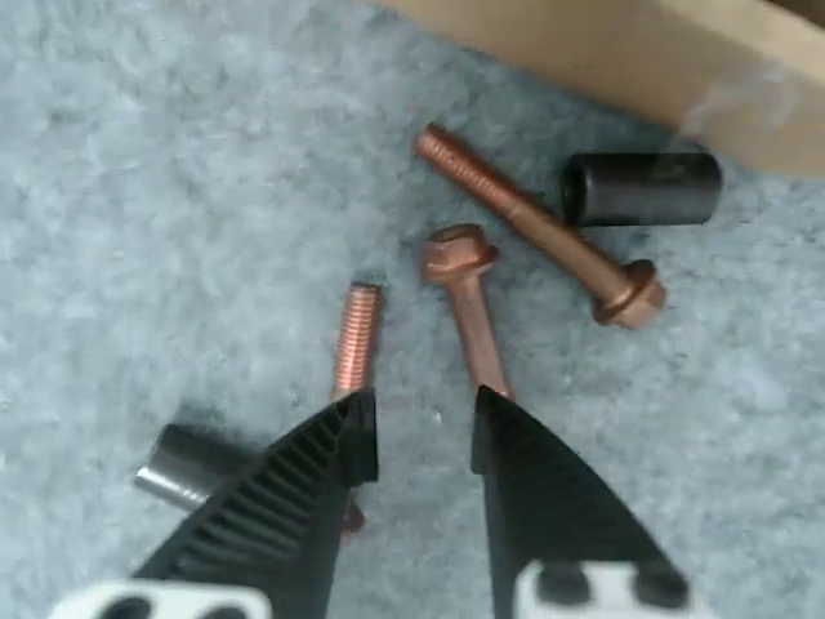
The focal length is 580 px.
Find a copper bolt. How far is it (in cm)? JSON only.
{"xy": [459, 254], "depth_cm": 14.0}
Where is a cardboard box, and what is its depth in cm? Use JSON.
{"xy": [728, 71], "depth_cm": 9.8}
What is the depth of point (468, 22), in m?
0.129
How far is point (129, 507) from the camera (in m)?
0.166
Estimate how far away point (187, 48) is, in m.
0.138
